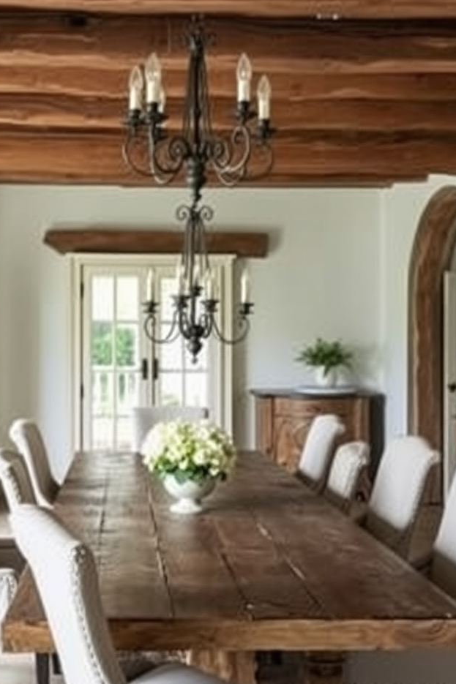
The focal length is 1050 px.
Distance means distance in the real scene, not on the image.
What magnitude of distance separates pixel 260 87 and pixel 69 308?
4944 millimetres

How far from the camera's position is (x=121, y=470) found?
15.9 ft

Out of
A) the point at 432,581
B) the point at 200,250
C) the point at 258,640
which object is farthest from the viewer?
the point at 200,250

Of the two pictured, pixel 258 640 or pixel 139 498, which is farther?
pixel 139 498

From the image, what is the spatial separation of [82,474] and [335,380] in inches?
162

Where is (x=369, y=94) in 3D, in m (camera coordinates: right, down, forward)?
(0.67, -1.18, 5.04)

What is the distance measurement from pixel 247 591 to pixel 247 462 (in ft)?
8.05

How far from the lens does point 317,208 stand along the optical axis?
861 cm

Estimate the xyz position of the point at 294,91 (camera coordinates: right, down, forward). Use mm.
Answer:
(317, -1191, 5016)

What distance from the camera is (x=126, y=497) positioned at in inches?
161

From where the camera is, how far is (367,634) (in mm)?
2484

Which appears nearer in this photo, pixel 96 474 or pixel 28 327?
pixel 96 474

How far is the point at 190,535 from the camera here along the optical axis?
336 cm

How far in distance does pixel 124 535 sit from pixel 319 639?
40.7 inches

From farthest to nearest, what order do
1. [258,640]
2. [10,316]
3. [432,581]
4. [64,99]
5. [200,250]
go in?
[10,316]
[64,99]
[200,250]
[432,581]
[258,640]

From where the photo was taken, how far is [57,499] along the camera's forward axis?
410 cm

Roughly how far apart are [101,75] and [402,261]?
155 inches

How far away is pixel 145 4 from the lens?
11.7ft

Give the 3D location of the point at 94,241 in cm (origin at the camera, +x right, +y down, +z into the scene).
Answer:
(-105, -79, 827)

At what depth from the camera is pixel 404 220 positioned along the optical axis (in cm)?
816

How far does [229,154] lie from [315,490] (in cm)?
156

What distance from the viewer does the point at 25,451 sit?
4.79 meters
